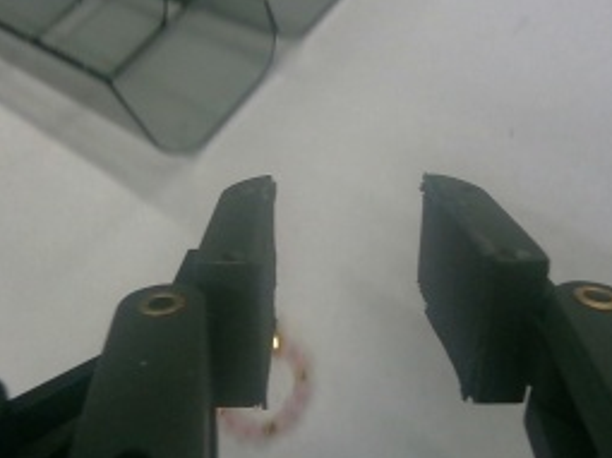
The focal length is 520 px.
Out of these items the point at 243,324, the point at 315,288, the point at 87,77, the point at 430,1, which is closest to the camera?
the point at 243,324

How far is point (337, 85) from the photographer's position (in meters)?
0.182

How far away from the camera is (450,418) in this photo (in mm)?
121

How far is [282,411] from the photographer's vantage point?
0.429ft

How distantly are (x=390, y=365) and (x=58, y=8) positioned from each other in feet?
0.748

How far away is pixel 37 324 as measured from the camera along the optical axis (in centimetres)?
16.1

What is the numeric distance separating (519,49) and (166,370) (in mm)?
160

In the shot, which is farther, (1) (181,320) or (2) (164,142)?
(2) (164,142)

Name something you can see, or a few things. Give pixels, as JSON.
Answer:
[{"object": "bracelet", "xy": [277, 399]}]

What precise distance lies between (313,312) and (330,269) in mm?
13

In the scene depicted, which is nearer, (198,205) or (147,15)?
(198,205)

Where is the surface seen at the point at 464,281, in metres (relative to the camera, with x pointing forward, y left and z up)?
(0.078, -0.024, -0.008)

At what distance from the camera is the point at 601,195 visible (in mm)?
140

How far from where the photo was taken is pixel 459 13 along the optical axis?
186 millimetres

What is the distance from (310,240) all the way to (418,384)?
0.051 metres

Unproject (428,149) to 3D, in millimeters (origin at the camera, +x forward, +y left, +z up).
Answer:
(160, -38, 24)

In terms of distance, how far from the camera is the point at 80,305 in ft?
0.527

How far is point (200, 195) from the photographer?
0.562ft
